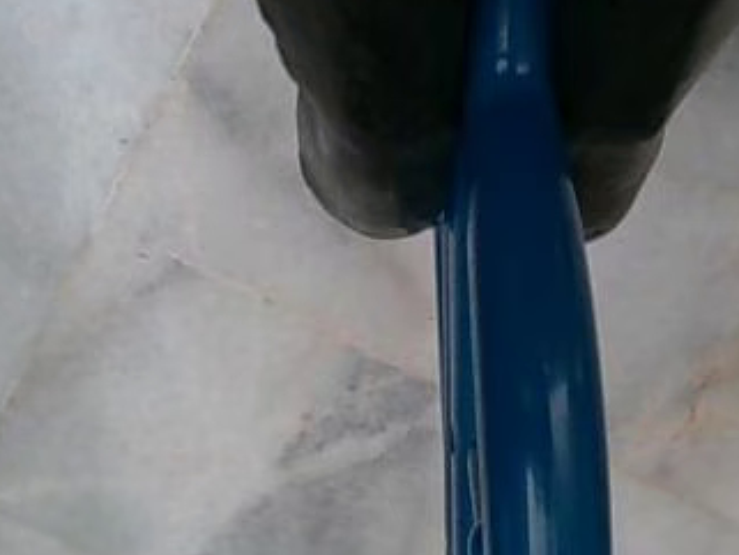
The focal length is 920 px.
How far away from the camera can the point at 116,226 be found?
0.694 m

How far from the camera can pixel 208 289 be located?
702 millimetres

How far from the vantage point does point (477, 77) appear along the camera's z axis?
69 mm

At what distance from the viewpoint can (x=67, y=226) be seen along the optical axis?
2.278 ft

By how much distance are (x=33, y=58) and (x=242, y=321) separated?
9.33 inches

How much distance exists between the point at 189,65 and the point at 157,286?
0.537 ft

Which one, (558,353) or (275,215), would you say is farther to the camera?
(275,215)

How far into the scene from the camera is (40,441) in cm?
72.7

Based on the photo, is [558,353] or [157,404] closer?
[558,353]

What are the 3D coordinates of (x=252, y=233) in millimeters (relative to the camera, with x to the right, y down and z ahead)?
(-86, -32, 693)

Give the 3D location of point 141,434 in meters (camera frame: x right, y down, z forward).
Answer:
(-0.173, 0.120, 0.725)

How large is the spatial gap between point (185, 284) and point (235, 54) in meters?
0.173

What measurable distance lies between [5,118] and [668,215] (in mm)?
491

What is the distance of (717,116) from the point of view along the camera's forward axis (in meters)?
0.667

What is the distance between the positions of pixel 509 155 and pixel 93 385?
69.3cm

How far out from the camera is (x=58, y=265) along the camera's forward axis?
70.0 cm

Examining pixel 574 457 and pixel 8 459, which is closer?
pixel 574 457

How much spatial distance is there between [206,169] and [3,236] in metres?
0.156

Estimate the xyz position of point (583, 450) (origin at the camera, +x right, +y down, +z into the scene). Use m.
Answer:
(0.015, 0.012, 0.063)

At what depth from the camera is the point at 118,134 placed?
26.78 inches

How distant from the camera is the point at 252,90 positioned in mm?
672
